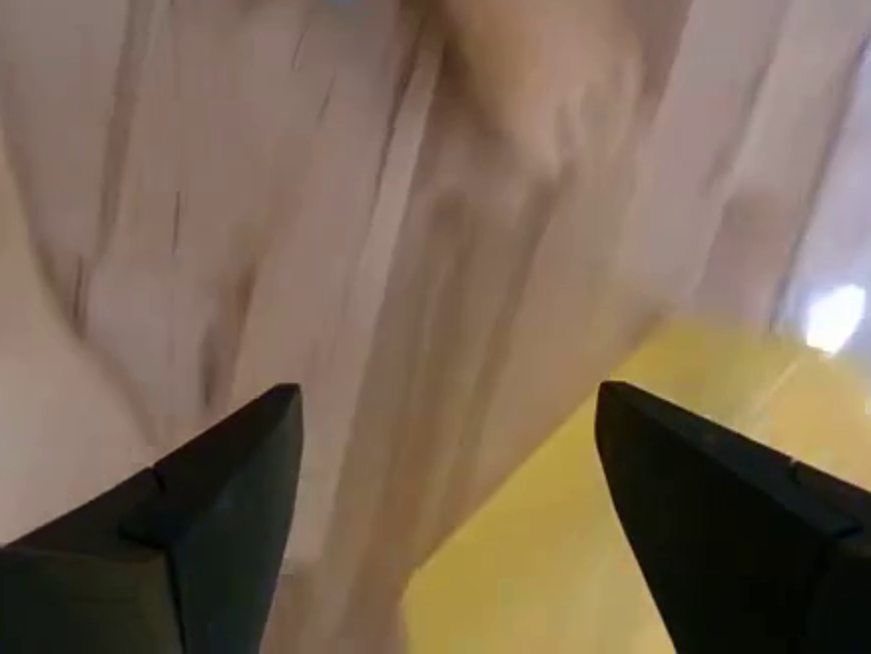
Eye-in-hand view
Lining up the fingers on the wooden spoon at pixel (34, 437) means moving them 12.7 centimetres left and 5.9 centimetres down.
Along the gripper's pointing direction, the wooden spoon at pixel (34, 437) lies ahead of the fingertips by 7.9 centimetres.
